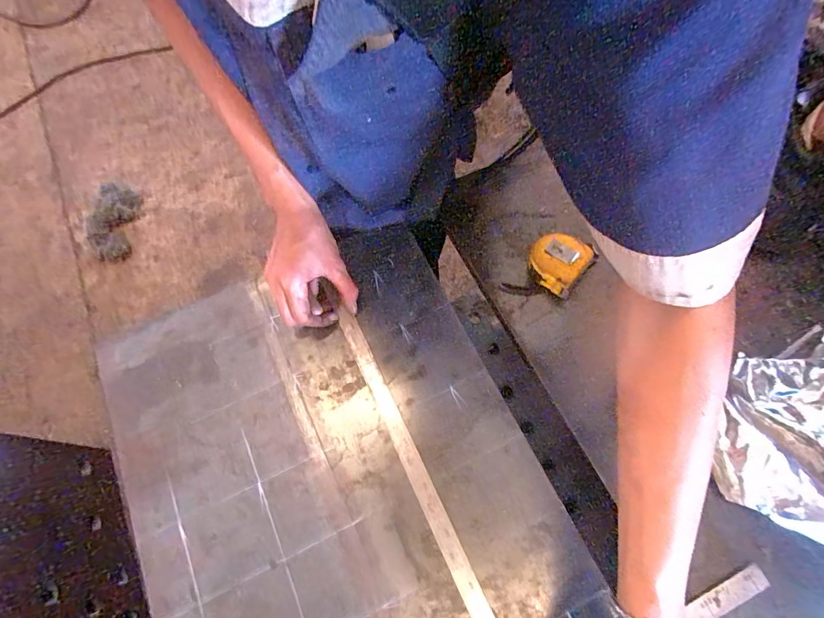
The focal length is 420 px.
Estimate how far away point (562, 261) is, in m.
0.49
